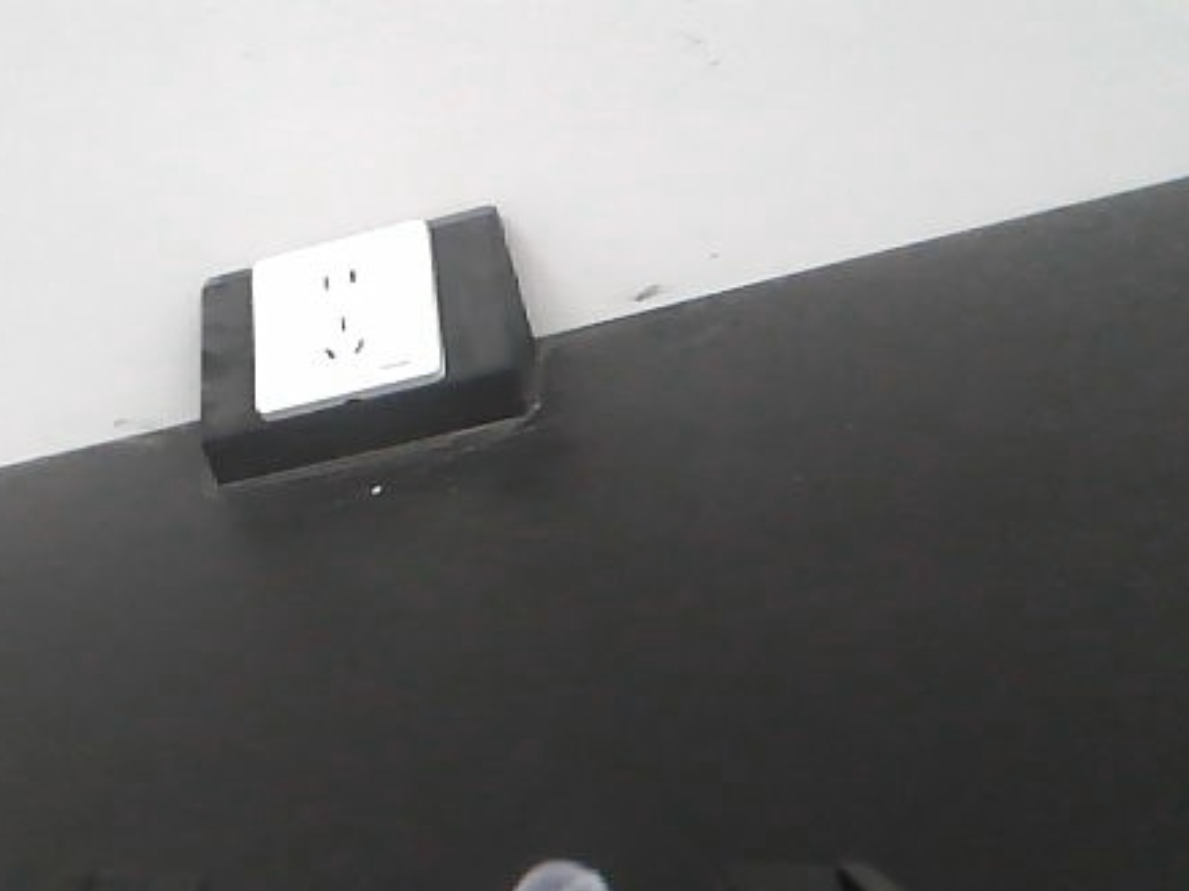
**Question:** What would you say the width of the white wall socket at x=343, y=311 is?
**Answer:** approximately 84 mm

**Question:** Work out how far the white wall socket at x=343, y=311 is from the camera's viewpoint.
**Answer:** approximately 597 mm

